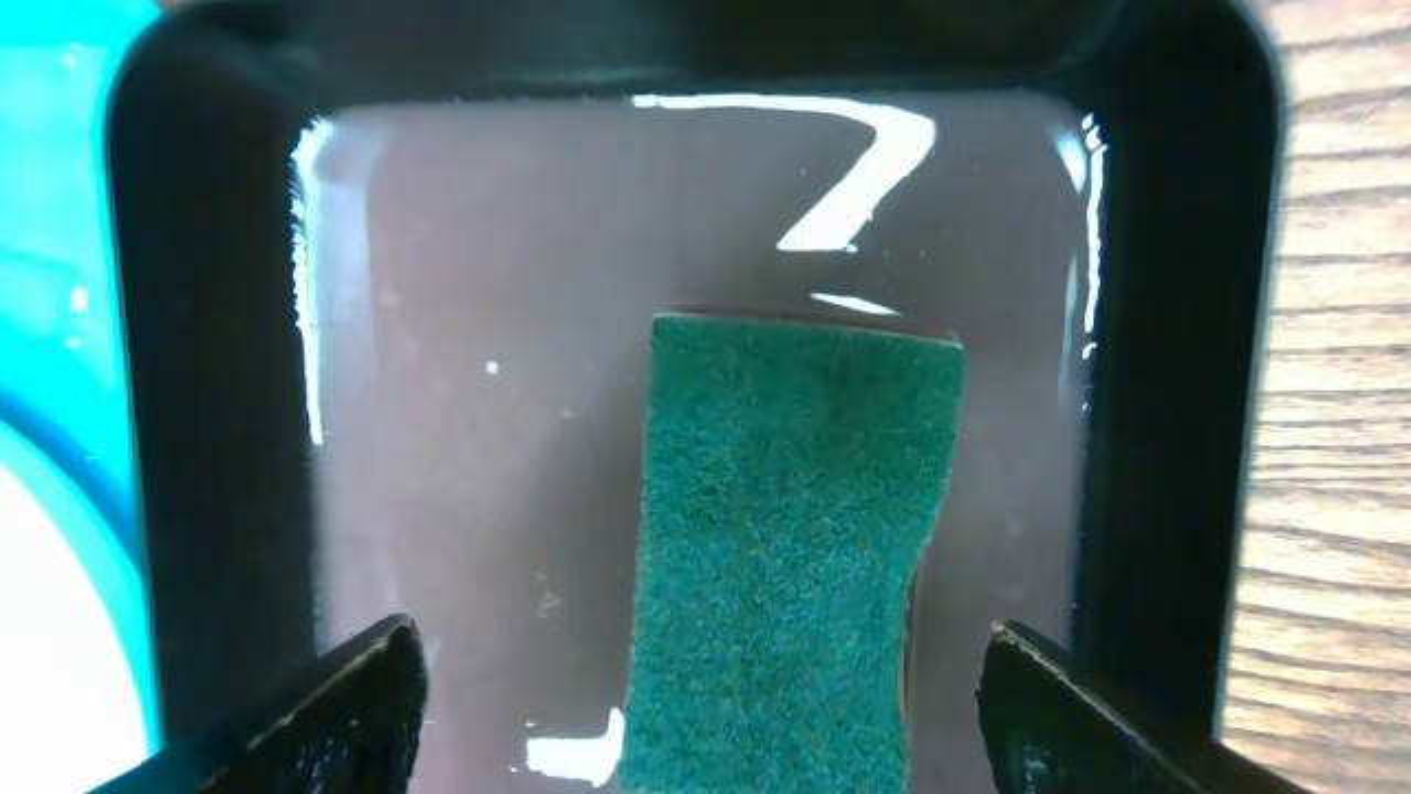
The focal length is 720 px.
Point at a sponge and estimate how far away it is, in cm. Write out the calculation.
Location: (801, 411)
Edge pixels: (641, 550), (913, 571)
Span in the image = sqrt((913 - 641)^2 + (571 - 550)^2) = 273 px
Real span: about 4.8 cm
Distance from the camera = focal length * real span / span in the image = 720 * 4.8 / 273 = 12.7 cm
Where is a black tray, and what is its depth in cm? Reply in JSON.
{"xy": [1158, 62], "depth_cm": 11.4}
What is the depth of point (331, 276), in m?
0.159
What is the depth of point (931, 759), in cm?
15.8
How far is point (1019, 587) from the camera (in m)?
0.151
